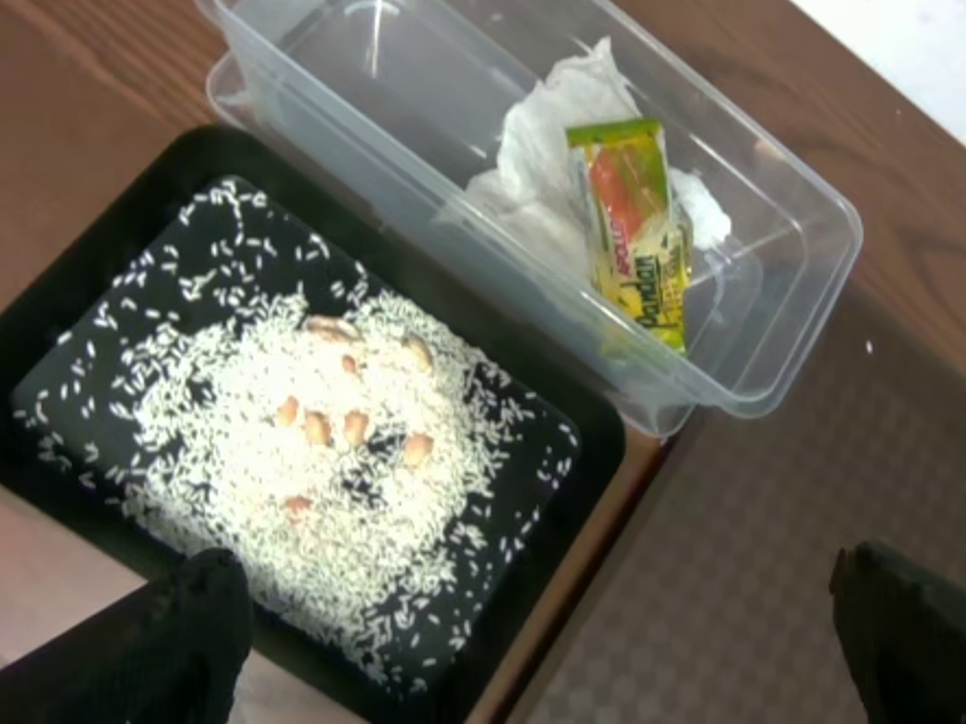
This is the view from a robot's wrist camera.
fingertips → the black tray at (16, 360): 13.3 in.
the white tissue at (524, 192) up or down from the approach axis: Down.
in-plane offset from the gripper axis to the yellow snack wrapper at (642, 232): Right: 2.3 in, down: 2.0 in.
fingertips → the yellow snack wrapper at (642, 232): 12.6 in.
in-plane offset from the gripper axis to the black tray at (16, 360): Left: 9.6 in, down: 3.3 in.
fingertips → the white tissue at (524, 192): 13.0 in.
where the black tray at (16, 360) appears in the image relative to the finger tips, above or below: Above.
